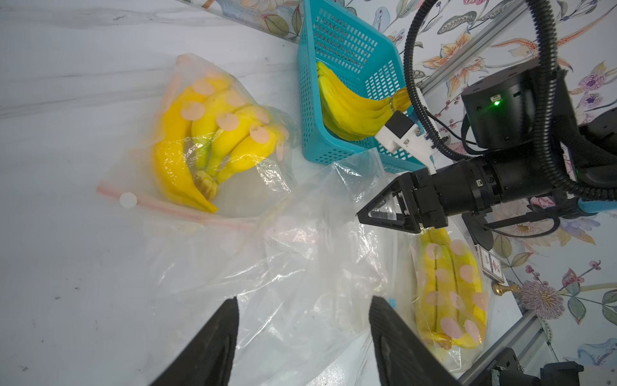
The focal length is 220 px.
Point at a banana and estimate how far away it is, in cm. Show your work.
Pixel: (234, 124)
Endpoints: (216, 120), (238, 143)
Apparent size = √((238 - 216)² + (143 - 120)²) = 32 px
Physical size ≈ 3.4 cm
Depth = focal length · physical size / apparent size = 220 · 3.4 / 32 = 23.4 cm
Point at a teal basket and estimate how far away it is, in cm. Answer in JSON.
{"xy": [339, 41], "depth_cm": 50.7}
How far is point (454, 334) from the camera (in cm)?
28.8
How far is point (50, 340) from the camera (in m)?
0.19
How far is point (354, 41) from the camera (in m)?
0.52
